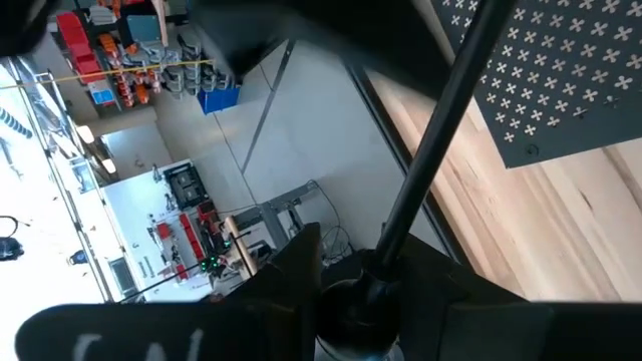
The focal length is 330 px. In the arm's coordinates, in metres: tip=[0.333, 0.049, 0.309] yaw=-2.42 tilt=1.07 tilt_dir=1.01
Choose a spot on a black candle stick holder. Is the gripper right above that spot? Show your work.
Black candle stick holder: at (426, 171)
Going straight down, the gripper lands at: (612, 129)
Error right in the image ≈ 0.024 m (as if seen from straight overhead; perspective puts the point's pixel left of the landing spot)
Error up in the image ≈ 0.039 m (as if seen from straight overhead; perspective puts the point's pixel below the landing spot)
Image right, in the arm's axes = (cos(yaw), sin(yaw)) = (cos(-2.42), sin(-2.42)) = (-0.751, -0.661)
Image up, in the arm's axes = (-sin(yaw), cos(yaw)) = (0.661, -0.751)
Move = error right * image right + error up * image up = 0.024 * (-0.751, -0.661) + 0.039 * (0.661, -0.751) = (0.008, -0.045) m
New position = tip + move = (0.333, 0.049) + (0.008, -0.045) = (0.341, 0.004) m
Distance to move = sqrt(0.008^2 + (-0.045)^2) = 0.046 m
Lined up (within 0.02 m)? 0.046 >= 0.02, so no
